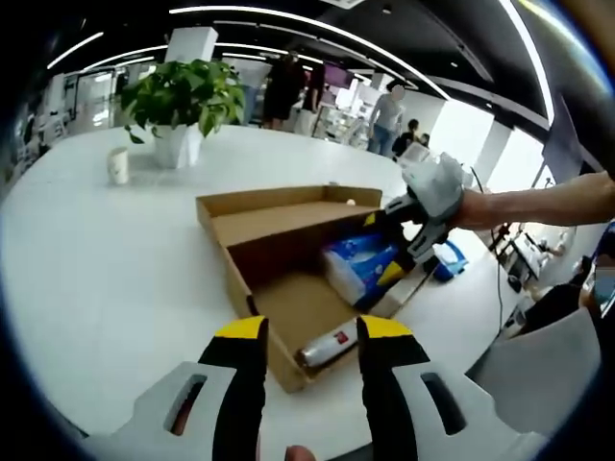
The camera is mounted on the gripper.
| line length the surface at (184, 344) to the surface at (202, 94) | 47.7 cm |
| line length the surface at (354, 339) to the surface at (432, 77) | 612.0 cm |
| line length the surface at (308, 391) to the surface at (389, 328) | 16.3 cm |
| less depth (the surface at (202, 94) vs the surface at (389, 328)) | The surface at (389, 328) |
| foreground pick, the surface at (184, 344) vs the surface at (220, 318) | The surface at (184, 344) |
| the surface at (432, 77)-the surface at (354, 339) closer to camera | The surface at (354, 339) |
